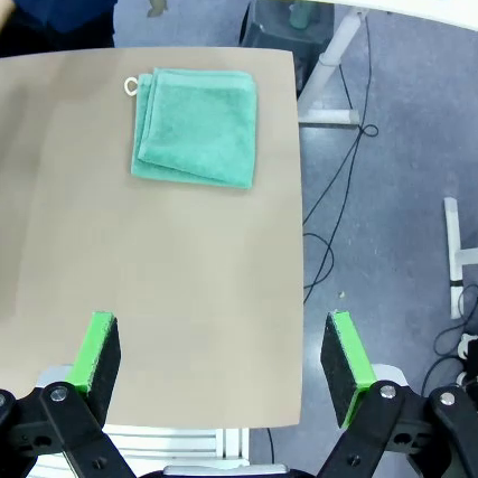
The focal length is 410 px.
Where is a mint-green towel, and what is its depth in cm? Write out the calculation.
Pixel: (194, 136)
Opposite edges: (136, 122), (255, 131)
Apparent size = sqrt((255 - 136)^2 + (131 - 122)^2) = 119 px
Physical size ≈ 18.2 cm
Distance = focal length * physical size / apparent size = 410 * 18.2 / 119 = 62.7 cm
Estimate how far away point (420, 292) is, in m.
1.468
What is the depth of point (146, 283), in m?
0.576
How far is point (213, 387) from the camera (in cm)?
55.6
